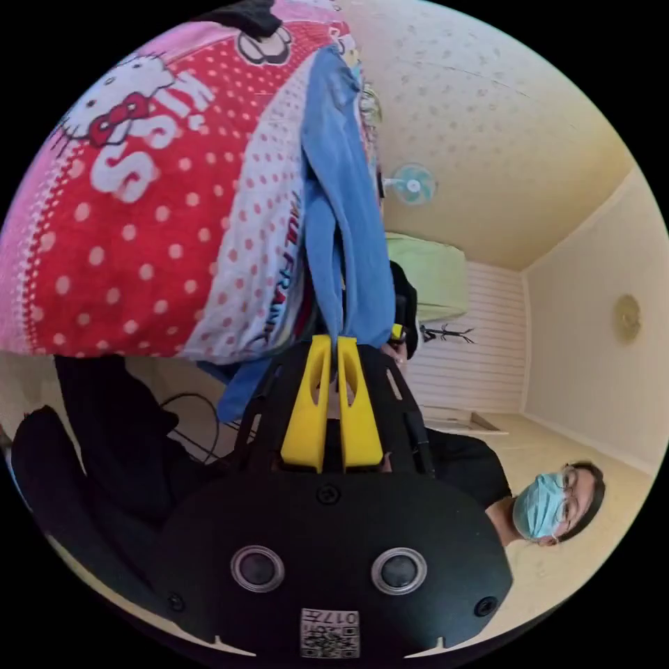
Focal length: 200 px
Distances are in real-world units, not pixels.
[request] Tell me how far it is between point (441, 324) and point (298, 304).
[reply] About 268.9 centimetres, straight-line.
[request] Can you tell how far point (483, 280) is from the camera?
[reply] Estimated at 223.7 centimetres.
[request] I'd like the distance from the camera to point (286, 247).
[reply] Close to 19.7 centimetres.
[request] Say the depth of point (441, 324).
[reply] Looks like 247.5 centimetres.
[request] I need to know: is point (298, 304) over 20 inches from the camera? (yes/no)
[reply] no
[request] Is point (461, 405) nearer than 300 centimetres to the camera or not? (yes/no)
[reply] yes
